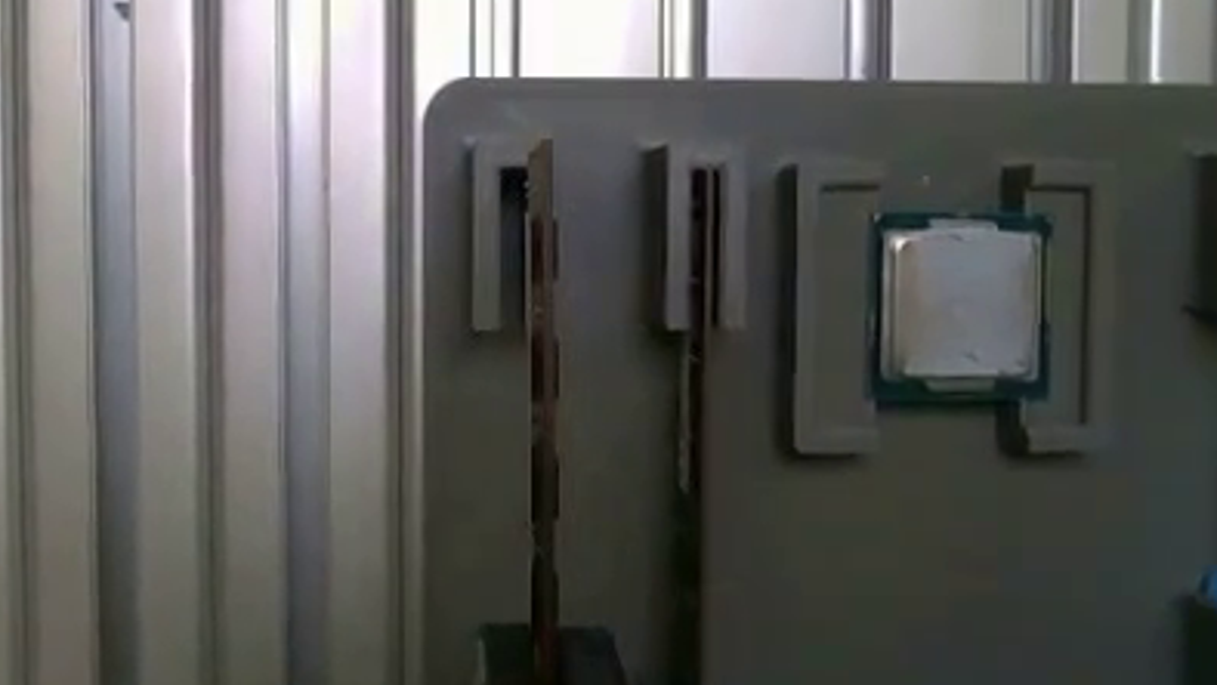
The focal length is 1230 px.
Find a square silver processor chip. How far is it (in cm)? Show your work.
Pixel: (959, 276)
Edges: (960, 220), (960, 390)
Span in the image = 390 − 220 = 170 px
Physical span ≈ 3.3 cm
Distance = focal length × physical span / span in the image = 1230 × 3.3 / 170 = 23.9 cm
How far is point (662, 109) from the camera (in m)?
0.25
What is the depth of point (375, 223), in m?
0.25
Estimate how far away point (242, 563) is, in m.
0.25
